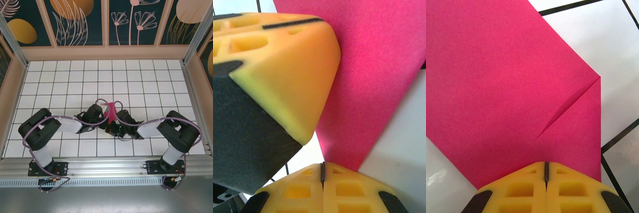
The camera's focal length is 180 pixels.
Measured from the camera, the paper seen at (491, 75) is 0.098 meters away.
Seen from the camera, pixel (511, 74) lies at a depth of 0.102 meters.
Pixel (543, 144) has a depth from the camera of 0.098 meters.
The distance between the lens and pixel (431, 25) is 0.095 meters.
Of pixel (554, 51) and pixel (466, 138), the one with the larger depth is pixel (554, 51).
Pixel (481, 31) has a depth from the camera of 0.102 meters.
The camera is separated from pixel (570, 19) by 0.127 meters.
